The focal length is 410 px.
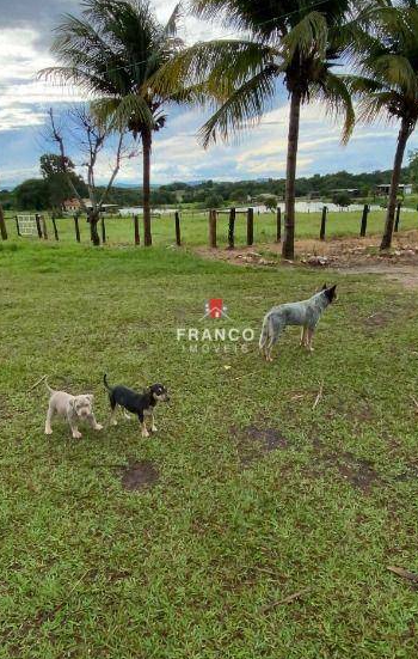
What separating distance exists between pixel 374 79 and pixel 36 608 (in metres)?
11.2

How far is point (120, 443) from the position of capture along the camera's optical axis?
259cm

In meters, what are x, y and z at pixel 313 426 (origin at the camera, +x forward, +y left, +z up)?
(2.84, -0.69, -0.63)

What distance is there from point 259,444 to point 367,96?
9960 mm

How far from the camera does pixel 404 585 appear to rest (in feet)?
5.72

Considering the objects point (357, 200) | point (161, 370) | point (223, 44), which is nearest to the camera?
point (161, 370)

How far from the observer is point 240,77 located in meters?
7.58

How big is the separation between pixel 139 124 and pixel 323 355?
9.00 metres

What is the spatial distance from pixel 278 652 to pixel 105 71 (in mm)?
12275

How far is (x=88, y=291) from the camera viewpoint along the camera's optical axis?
6.52 m

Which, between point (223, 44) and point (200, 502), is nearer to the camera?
point (200, 502)

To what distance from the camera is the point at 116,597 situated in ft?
5.42

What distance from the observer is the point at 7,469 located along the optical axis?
2.35 m

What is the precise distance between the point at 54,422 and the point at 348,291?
488cm

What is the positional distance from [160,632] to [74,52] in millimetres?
12490

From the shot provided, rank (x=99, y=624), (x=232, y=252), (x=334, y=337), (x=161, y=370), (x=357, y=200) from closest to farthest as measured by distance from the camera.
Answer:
1. (x=99, y=624)
2. (x=161, y=370)
3. (x=334, y=337)
4. (x=232, y=252)
5. (x=357, y=200)

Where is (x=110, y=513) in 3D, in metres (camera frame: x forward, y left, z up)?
(2.05, 0.48, -0.88)

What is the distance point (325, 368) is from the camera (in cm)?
367

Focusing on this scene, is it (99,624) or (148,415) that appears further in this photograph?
(148,415)

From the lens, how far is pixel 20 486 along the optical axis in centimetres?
222

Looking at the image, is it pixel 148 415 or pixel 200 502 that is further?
pixel 148 415

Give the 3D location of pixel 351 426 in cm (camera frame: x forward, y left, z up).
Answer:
(285, -94, -63)

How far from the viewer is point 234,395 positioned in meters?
3.21
